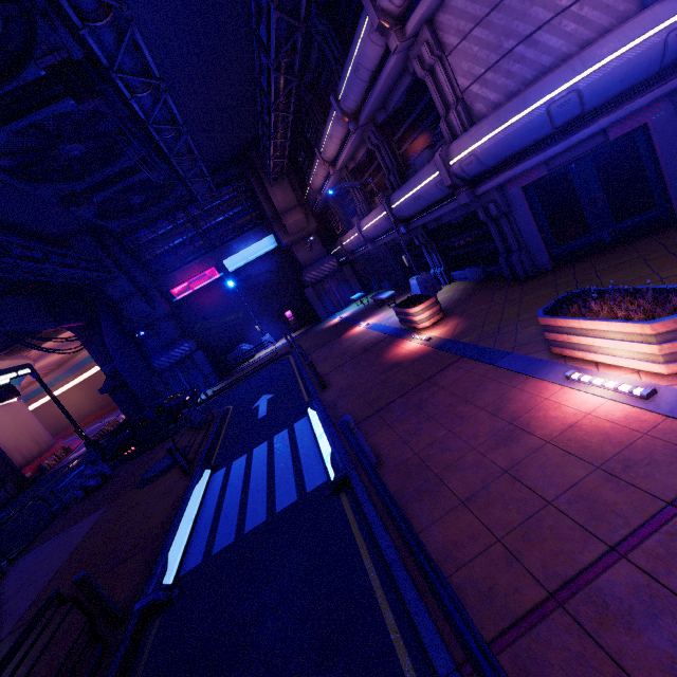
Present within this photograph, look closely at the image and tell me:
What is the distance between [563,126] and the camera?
25.9 feet

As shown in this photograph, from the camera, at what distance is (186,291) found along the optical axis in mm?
27188

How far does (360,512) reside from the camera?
5406 millimetres

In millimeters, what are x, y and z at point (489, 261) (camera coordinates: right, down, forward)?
(5713, -2906, 12828)

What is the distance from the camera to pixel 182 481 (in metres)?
10.2

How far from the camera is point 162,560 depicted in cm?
678

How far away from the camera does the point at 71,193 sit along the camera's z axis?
15.9 m

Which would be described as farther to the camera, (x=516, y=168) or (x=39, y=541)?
(x=39, y=541)

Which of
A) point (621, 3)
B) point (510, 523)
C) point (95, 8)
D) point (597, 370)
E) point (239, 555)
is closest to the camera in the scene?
point (510, 523)

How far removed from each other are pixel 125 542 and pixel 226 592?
4.88m

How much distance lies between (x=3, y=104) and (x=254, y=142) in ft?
47.1

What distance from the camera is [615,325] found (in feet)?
15.3

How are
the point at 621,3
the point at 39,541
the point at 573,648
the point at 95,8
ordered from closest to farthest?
the point at 573,648
the point at 95,8
the point at 621,3
the point at 39,541

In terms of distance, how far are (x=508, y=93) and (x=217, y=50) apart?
11319 millimetres

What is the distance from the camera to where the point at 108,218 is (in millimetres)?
19219

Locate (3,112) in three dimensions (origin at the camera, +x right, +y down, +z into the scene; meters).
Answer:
(-9.71, -6.55, 9.81)

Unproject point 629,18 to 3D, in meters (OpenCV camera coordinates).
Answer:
(6.40, -7.02, 7.43)

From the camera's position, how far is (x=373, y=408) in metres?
8.02

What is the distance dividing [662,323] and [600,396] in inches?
46.7

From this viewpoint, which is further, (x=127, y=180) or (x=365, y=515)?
(x=127, y=180)

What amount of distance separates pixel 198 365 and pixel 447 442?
894 inches

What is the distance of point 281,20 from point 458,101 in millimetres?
5674

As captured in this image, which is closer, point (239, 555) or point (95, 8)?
point (239, 555)
